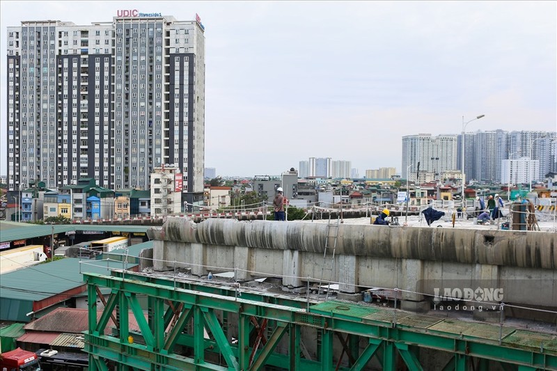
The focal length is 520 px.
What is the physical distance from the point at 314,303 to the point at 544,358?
4.32 m

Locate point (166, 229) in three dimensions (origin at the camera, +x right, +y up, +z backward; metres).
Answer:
(-3.10, -1.22, -14.45)

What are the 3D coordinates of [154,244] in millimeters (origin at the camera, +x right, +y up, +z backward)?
(-3526, -1689, -14867)

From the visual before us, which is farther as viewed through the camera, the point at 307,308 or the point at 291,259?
the point at 291,259

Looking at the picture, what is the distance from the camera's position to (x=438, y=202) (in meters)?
29.4

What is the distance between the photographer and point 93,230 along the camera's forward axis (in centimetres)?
5972

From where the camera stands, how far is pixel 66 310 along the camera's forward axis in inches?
1015

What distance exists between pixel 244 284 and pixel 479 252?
18.5 feet

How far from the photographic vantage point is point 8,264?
127ft

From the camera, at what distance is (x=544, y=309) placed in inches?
382

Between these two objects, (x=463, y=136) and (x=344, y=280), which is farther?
(x=463, y=136)

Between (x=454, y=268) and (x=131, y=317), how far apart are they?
59.1ft

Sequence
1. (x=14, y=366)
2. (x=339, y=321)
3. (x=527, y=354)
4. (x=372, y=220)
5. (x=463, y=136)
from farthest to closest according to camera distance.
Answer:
1. (x=463, y=136)
2. (x=14, y=366)
3. (x=372, y=220)
4. (x=339, y=321)
5. (x=527, y=354)

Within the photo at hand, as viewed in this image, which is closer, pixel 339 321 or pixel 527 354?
pixel 527 354

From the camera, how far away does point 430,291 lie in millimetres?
10438

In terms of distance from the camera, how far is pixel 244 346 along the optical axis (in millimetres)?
10406

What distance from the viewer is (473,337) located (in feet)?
27.0

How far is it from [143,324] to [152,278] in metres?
1.34

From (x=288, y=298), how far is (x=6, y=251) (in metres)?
37.0

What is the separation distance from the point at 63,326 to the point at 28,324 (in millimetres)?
2139

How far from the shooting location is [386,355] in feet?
29.7

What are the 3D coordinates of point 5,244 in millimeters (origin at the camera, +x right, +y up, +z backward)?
(-24475, -5314, -46781)

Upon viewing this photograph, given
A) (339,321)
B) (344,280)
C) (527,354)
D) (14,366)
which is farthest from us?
(14,366)
